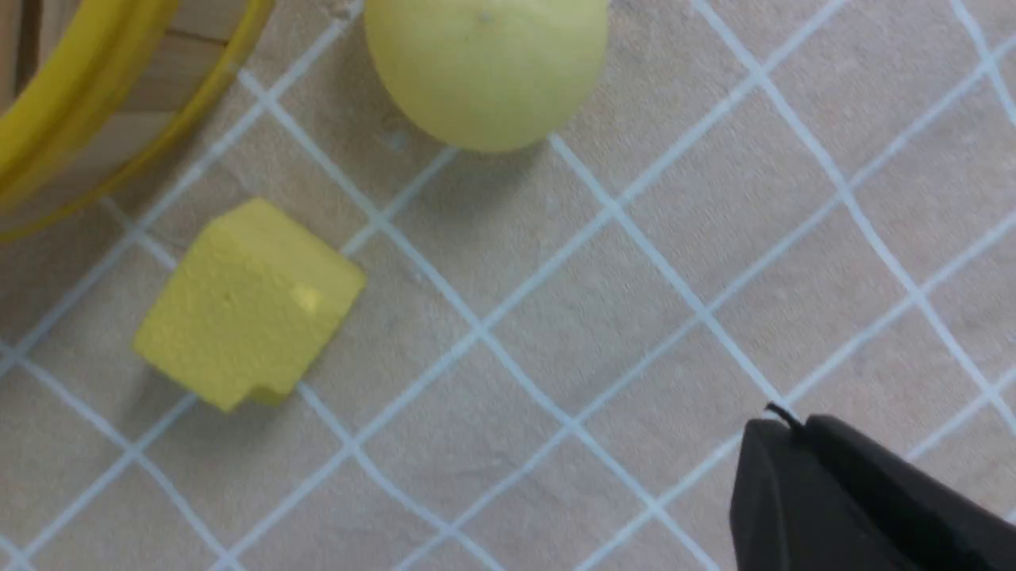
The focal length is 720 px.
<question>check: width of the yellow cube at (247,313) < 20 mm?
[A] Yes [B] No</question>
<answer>B</answer>
